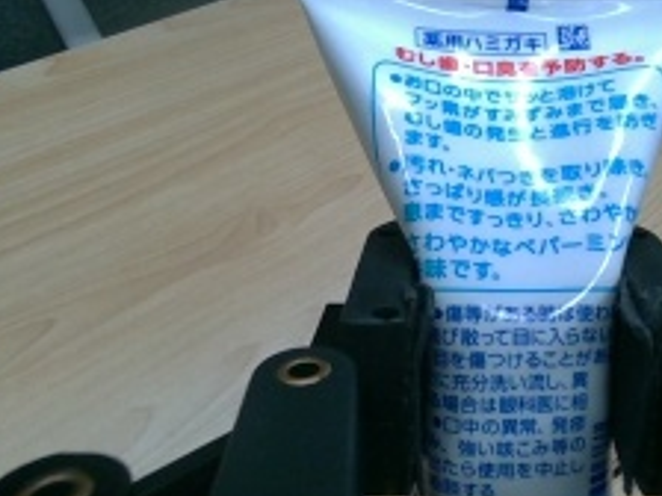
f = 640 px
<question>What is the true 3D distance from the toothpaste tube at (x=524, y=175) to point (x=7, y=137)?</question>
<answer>35.3 centimetres</answer>
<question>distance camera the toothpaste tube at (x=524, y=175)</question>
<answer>8.1 centimetres</answer>
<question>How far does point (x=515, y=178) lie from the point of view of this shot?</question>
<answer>8.2 centimetres</answer>
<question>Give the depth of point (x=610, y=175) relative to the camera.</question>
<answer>8.0 centimetres</answer>
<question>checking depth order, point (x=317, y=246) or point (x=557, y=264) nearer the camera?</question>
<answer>Point (x=557, y=264)</answer>
